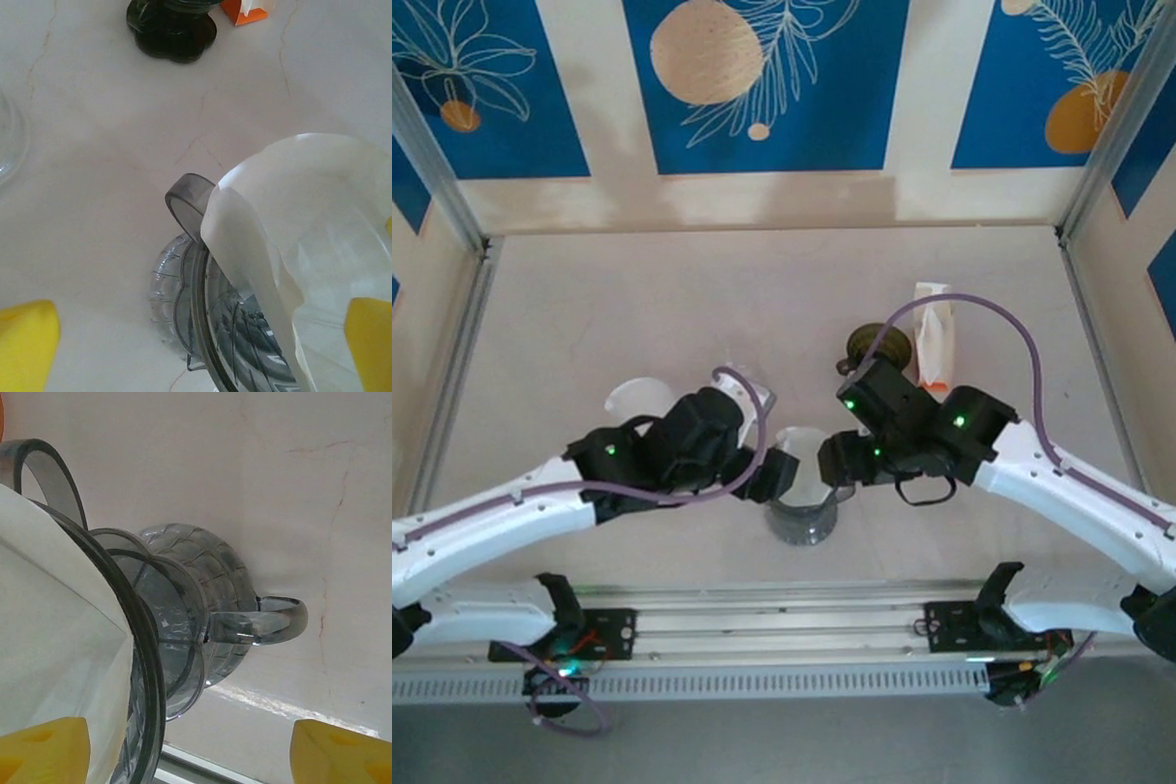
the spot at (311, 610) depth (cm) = 24.4
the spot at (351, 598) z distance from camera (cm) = 23.7
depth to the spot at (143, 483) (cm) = 26.8
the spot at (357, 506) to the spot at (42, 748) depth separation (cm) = 16.1
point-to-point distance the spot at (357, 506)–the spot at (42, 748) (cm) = 22.0
